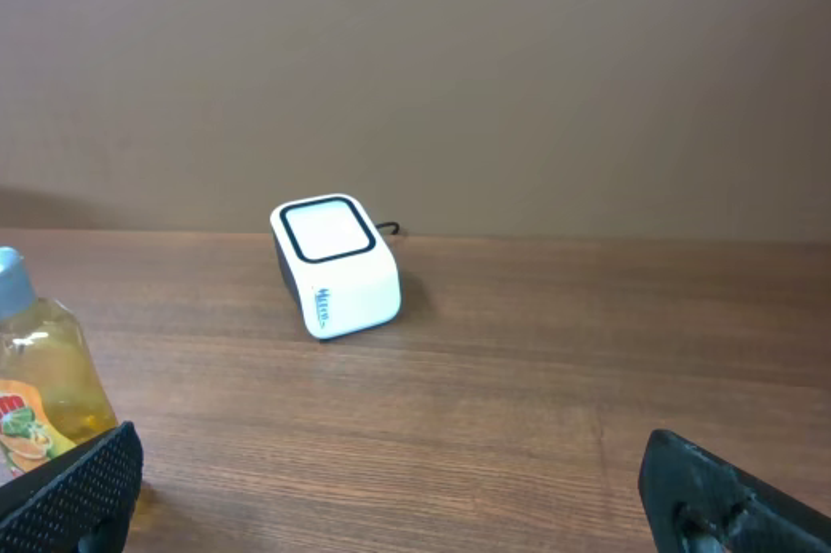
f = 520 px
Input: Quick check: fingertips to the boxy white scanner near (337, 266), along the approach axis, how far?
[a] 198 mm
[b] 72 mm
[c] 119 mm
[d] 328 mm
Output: [d]
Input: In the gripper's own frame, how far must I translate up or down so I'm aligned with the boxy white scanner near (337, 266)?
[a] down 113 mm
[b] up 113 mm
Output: [a]
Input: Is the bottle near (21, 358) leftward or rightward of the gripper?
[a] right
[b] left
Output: [b]
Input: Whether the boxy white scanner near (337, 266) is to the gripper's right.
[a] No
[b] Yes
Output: [a]
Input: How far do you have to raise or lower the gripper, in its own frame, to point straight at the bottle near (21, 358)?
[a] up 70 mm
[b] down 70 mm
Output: [b]
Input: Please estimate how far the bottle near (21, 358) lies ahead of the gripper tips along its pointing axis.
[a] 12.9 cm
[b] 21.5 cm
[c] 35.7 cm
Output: [a]
